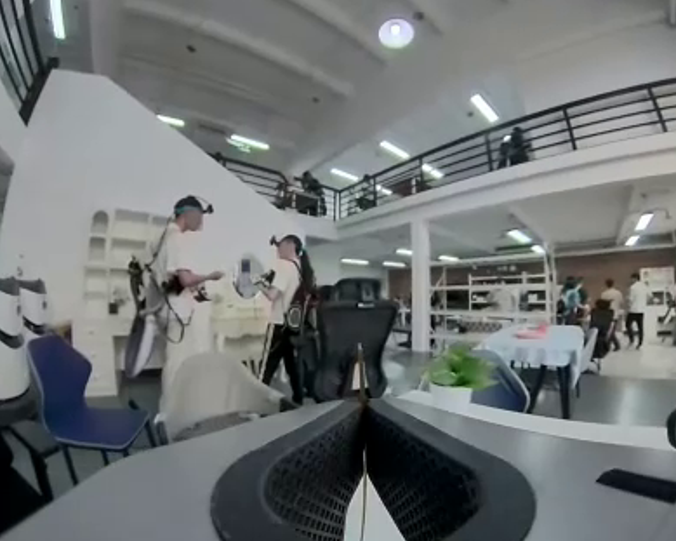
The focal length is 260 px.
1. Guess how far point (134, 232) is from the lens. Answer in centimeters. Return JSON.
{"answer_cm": 245.4}
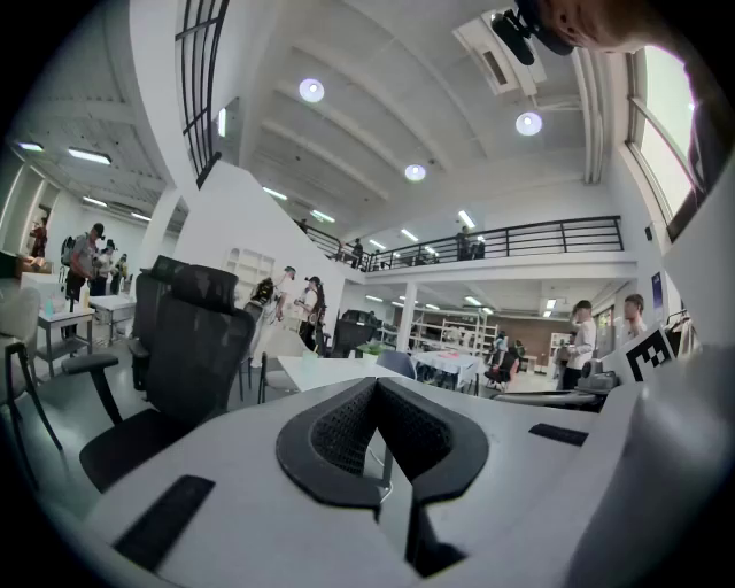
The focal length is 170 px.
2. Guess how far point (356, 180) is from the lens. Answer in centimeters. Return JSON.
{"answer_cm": 559.1}
